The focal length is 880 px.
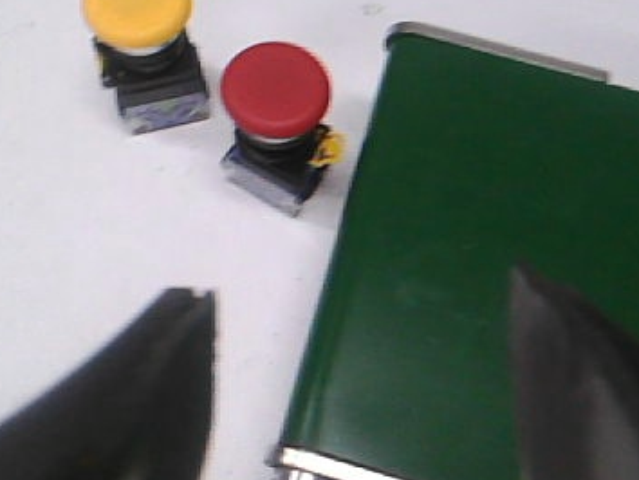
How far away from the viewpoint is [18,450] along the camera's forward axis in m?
0.08

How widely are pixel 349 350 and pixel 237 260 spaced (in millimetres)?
94

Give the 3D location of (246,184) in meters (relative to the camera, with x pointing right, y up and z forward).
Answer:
(-0.030, 0.022, 0.359)

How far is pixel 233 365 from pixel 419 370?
9.2cm

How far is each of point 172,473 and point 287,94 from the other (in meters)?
0.21

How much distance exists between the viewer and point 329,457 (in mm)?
264

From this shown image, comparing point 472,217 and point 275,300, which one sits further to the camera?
point 275,300

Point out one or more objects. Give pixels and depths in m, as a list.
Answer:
- yellow mushroom-head push button [139,2]: 0.310 m
- red mushroom-head push button [277,87]: 0.299 m
- green conveyor belt [634,251]: 0.290 m

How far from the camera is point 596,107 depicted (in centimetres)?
30.8

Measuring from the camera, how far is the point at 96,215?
36.2 cm

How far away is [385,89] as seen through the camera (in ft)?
1.02

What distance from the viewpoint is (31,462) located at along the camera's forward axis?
0.253 ft

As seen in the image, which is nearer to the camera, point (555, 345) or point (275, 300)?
point (555, 345)

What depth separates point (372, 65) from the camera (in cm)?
38.8

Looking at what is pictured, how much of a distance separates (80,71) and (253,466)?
0.18 m

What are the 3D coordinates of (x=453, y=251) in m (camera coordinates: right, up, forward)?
(0.044, -0.004, 0.287)

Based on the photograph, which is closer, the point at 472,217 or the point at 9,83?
the point at 472,217

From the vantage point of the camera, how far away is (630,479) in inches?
3.37
